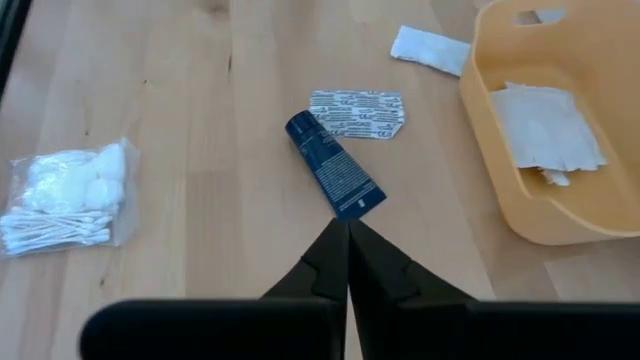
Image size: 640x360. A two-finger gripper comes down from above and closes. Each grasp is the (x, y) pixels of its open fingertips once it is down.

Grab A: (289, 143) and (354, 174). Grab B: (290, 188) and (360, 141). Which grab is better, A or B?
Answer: B

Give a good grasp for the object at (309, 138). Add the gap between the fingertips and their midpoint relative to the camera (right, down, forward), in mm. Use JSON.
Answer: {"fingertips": [[302, 187], [351, 147]], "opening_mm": 58, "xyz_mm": [8, -9, 285]}

